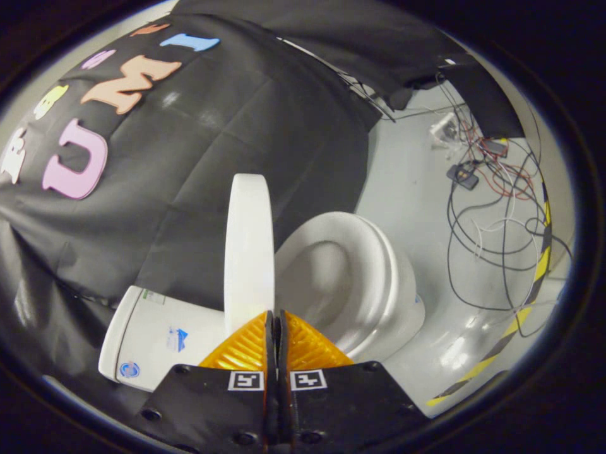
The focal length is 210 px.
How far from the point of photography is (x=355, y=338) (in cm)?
20.8

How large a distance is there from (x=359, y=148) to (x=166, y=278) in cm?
98.6

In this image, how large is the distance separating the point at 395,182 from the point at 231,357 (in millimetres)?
882

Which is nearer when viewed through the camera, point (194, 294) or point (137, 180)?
point (137, 180)

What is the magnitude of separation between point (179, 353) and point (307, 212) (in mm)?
661

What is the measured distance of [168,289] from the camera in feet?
1.911

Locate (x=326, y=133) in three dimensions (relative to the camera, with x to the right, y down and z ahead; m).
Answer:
(0.105, -0.433, 0.755)

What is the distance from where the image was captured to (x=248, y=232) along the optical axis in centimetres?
15.5

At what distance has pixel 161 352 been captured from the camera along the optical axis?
0.857 ft

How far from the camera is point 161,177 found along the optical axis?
0.517 metres

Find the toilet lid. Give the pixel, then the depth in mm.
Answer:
(248,246), 150 mm

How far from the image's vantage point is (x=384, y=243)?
0.790ft

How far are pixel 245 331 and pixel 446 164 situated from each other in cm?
84.0

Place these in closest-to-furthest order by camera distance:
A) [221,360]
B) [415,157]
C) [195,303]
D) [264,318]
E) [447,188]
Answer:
[221,360]
[264,318]
[447,188]
[195,303]
[415,157]

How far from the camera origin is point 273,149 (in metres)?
0.666

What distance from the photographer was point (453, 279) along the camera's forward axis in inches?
17.74

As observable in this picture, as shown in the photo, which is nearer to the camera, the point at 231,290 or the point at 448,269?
the point at 231,290

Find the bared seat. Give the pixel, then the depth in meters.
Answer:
(374, 265), 0.234 meters

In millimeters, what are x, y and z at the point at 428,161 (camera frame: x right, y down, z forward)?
(514, -305, 682)
